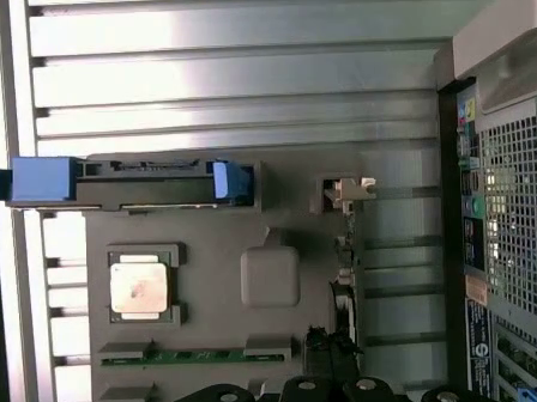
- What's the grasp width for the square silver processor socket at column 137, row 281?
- Around 42 mm
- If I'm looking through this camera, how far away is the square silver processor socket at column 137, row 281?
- Around 355 mm
